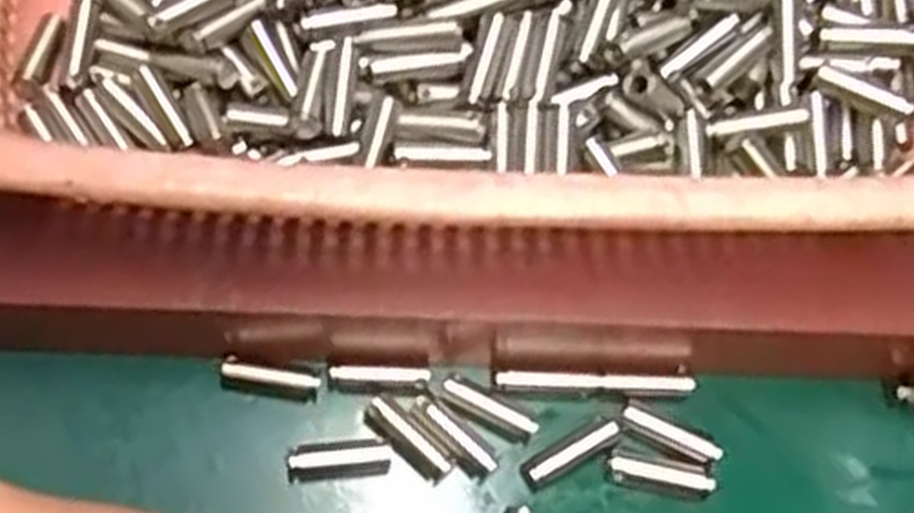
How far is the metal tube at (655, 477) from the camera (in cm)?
27.3
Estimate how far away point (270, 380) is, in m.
0.277
